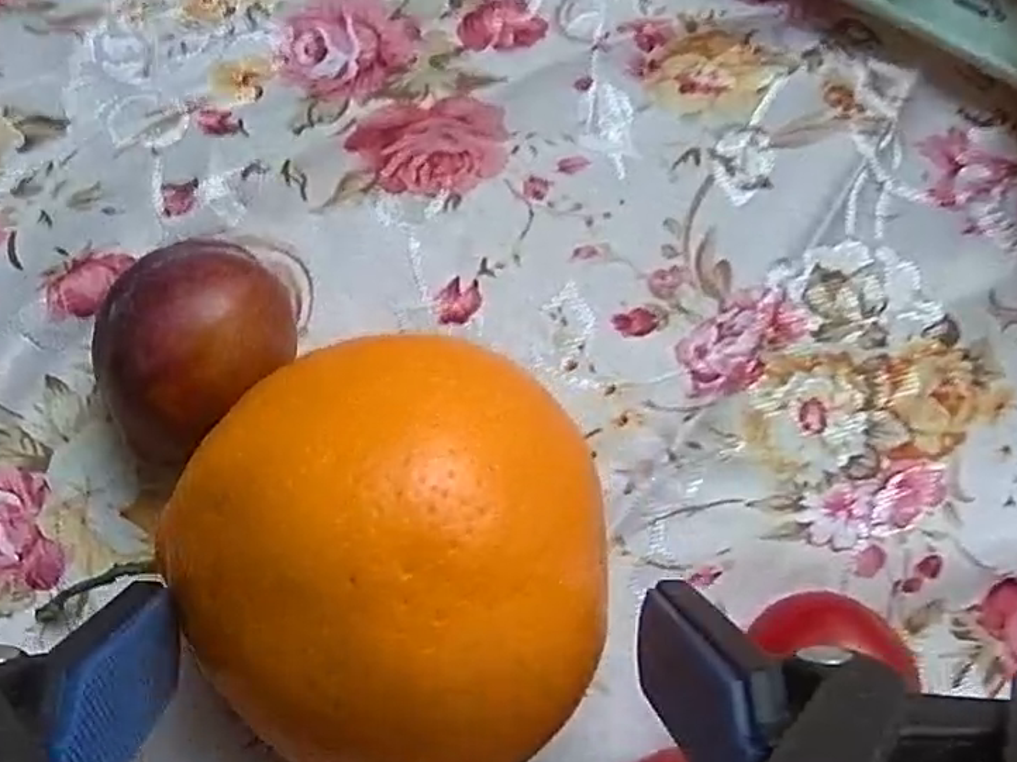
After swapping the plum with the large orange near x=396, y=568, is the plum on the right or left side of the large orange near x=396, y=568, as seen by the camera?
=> right
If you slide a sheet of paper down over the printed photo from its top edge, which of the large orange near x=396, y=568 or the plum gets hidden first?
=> the plum
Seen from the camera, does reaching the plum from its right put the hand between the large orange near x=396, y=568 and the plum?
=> yes
